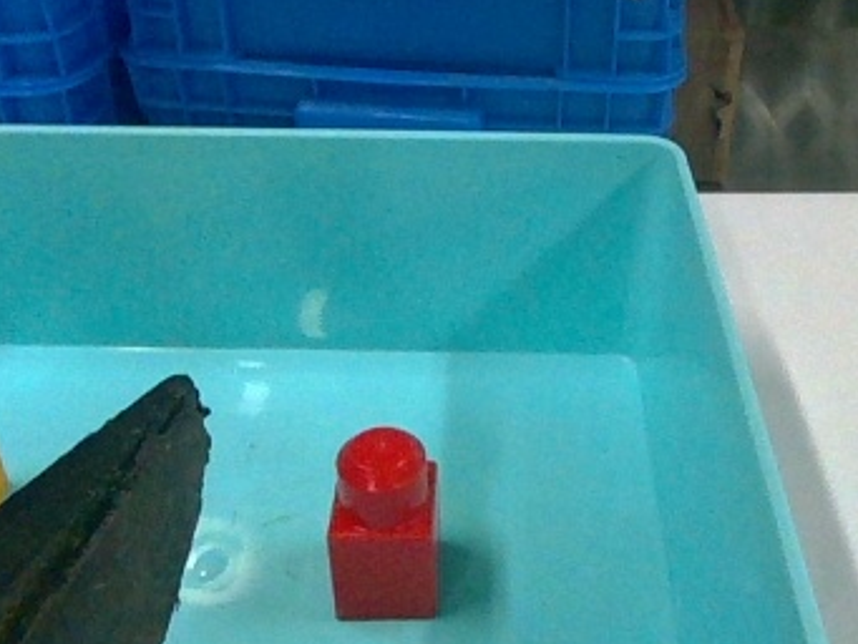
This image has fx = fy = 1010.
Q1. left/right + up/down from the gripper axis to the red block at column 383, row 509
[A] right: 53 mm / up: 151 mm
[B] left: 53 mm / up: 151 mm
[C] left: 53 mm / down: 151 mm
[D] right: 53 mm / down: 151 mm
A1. C

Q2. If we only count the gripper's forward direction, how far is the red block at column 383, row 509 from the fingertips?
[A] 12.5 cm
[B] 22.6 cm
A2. A

